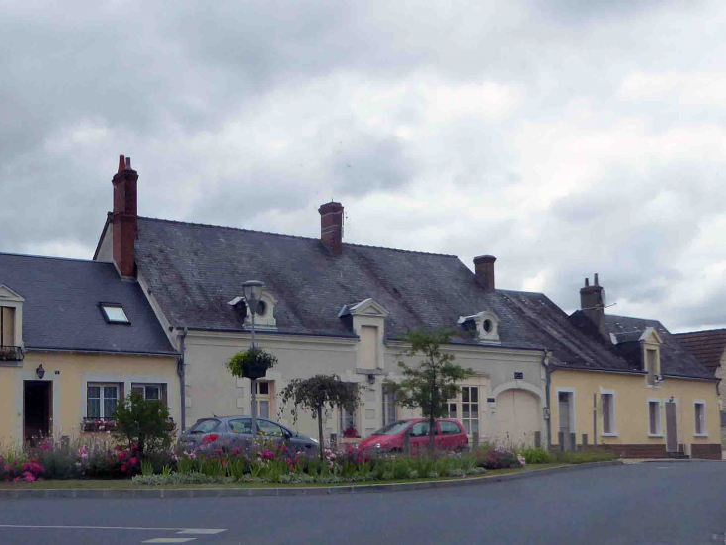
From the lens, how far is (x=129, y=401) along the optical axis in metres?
20.9

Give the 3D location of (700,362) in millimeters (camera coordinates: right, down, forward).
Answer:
(15020, 3988, 45101)

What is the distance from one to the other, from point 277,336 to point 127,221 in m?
5.84

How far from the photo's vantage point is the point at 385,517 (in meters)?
13.4

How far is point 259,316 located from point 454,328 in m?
7.98

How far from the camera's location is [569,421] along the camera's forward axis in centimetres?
3747

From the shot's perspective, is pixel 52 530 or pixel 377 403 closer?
pixel 52 530

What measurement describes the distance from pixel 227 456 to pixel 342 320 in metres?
12.6

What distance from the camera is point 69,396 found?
2640 cm

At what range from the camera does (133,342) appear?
90.9ft

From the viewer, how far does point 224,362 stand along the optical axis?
29061mm

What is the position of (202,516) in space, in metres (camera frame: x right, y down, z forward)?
(-2.14, 3.26, 13.52)

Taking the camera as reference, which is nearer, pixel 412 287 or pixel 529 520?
pixel 529 520

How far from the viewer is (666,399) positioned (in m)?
41.4

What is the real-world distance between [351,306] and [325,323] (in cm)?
133

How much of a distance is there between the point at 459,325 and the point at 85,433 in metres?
14.1

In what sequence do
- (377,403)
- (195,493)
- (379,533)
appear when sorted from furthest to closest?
(377,403) → (195,493) → (379,533)

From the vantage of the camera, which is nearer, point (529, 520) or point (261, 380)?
point (529, 520)

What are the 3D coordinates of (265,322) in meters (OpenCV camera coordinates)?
(-2.89, 1.48, 30.06)

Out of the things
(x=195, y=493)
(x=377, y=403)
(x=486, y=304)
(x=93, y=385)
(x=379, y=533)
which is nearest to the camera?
(x=379, y=533)

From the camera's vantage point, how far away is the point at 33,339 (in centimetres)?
2611

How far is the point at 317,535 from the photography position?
1118 cm

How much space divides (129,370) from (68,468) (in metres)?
7.61
